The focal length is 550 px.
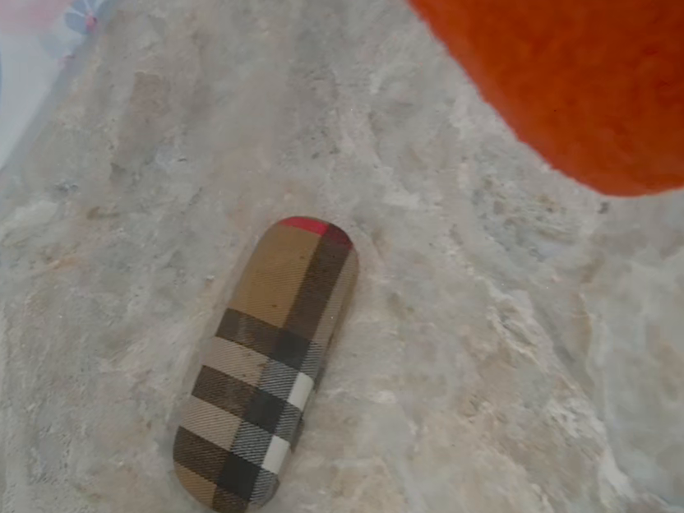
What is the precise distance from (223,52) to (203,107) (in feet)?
0.180

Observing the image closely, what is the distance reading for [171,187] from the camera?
0.406 meters

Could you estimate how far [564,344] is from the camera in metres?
0.303

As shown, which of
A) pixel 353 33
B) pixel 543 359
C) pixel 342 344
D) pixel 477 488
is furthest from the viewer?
pixel 353 33

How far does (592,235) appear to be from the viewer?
328mm

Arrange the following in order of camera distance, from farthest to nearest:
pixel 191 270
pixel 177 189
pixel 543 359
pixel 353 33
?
1. pixel 353 33
2. pixel 177 189
3. pixel 191 270
4. pixel 543 359

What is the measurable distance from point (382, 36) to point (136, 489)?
13.41 inches

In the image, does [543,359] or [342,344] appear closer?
[543,359]

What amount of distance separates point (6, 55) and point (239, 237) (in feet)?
0.958

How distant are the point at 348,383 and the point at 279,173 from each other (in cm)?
15.4

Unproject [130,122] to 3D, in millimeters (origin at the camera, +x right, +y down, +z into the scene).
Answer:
(-178, -104, 447)

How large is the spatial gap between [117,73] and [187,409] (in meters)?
0.325

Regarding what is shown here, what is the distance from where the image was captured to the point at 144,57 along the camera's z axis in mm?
480

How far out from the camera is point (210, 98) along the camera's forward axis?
44.0 centimetres

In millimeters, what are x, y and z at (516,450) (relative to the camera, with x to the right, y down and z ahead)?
(83, 90, 281)

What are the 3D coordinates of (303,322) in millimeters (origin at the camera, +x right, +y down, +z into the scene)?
(-23, 34, 297)

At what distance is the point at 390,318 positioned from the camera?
1.068 ft

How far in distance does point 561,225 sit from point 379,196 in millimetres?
105

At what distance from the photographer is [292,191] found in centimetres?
38.1

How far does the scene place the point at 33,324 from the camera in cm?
37.0

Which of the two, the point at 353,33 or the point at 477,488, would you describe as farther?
the point at 353,33

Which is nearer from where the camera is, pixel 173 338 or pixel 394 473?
pixel 394 473

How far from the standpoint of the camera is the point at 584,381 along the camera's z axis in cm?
29.2
